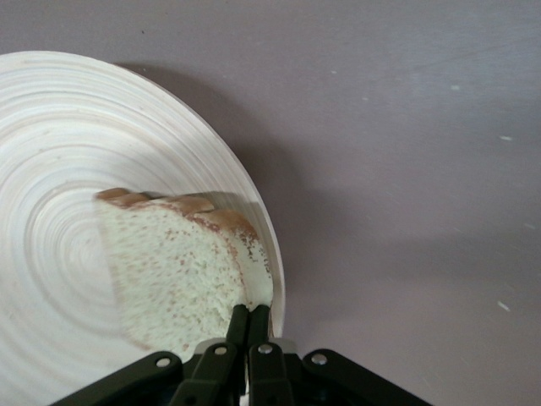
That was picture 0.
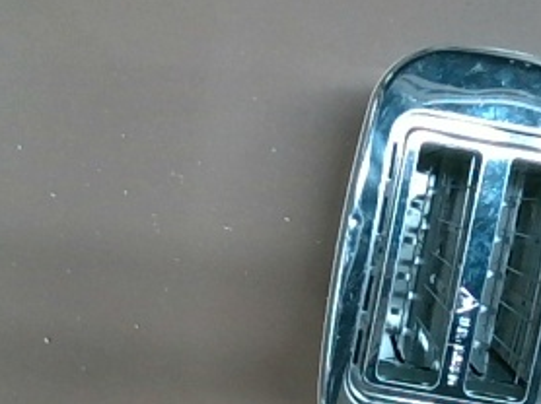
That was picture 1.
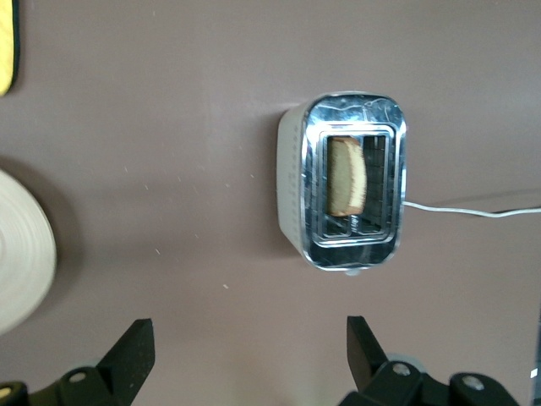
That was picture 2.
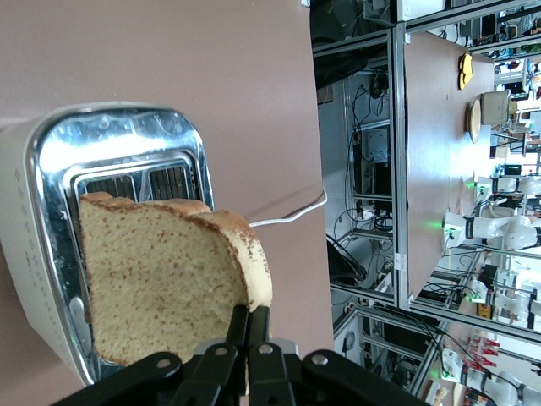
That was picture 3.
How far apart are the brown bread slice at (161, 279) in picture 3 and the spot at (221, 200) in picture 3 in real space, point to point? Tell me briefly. Estimated: 0.404 meters.
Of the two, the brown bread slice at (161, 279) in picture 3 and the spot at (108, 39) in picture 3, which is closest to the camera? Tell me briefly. I'd say the brown bread slice at (161, 279) in picture 3.
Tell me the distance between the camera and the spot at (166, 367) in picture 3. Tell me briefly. I'd estimate 0.106 meters.
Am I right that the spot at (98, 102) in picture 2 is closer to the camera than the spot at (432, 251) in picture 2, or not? Yes
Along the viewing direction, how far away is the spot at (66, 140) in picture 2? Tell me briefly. The depth is 0.534 meters.
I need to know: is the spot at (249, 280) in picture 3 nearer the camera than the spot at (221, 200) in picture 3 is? Yes
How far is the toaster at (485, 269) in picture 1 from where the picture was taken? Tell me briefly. Maybe 0.413 meters.
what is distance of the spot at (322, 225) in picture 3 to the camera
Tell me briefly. Approximately 0.841 meters.
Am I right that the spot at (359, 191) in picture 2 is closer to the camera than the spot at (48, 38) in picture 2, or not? Yes
